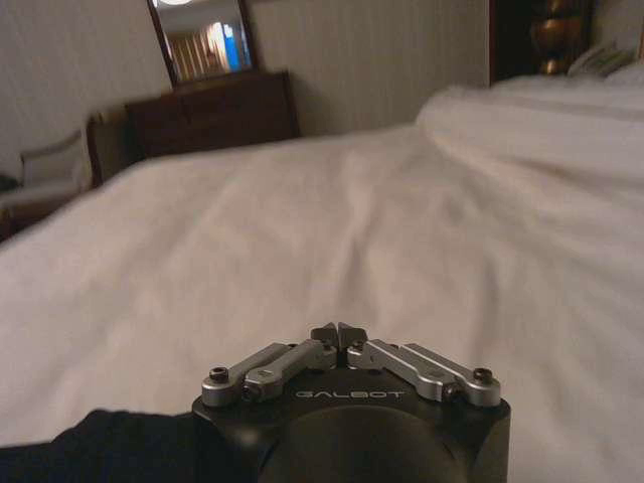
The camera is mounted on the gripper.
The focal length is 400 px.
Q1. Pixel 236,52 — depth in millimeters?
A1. ~2816 mm.

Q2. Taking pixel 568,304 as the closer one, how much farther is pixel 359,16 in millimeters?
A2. ~2422 mm.

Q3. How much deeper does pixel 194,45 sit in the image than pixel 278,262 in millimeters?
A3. ~2301 mm.

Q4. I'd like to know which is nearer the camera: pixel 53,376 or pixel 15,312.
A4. Pixel 53,376.

